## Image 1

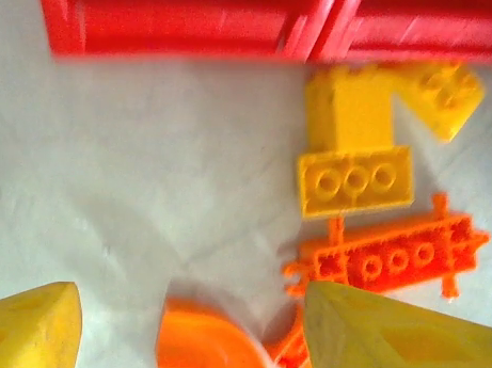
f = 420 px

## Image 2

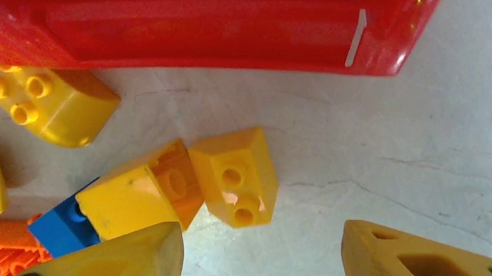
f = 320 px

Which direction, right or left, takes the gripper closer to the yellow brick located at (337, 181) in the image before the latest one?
right
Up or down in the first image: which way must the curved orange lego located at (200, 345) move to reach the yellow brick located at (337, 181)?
up
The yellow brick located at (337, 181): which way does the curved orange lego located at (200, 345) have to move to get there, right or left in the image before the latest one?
right
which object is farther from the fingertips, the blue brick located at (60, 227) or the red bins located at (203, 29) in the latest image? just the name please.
blue brick
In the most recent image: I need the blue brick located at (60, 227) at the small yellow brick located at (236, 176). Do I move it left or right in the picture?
right
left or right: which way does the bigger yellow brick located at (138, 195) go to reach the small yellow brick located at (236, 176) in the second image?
right
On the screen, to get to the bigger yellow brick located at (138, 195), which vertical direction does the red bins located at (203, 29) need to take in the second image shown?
down
